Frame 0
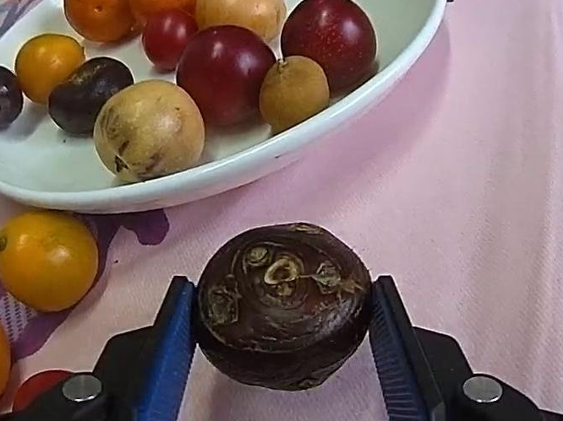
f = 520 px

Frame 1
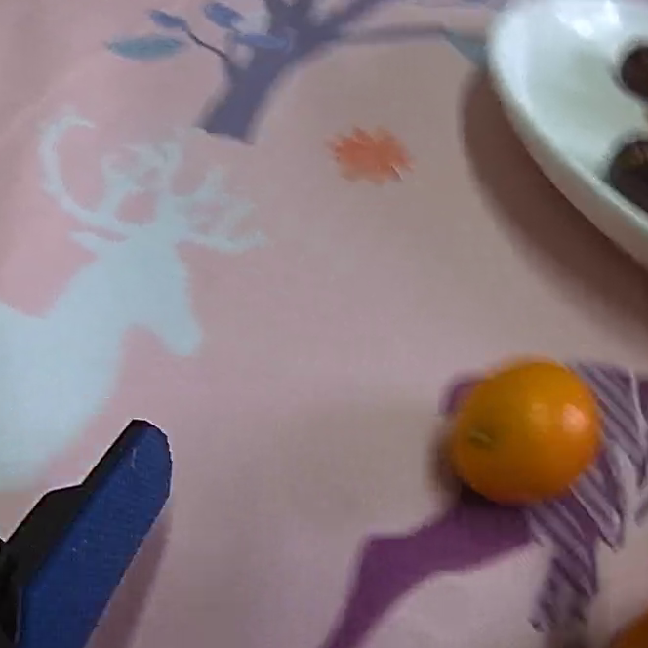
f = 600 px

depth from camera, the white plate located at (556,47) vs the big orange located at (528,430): farther
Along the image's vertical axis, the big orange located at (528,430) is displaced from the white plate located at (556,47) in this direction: down.
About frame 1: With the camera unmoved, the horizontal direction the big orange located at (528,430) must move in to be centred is left.
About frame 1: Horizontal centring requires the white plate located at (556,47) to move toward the left.
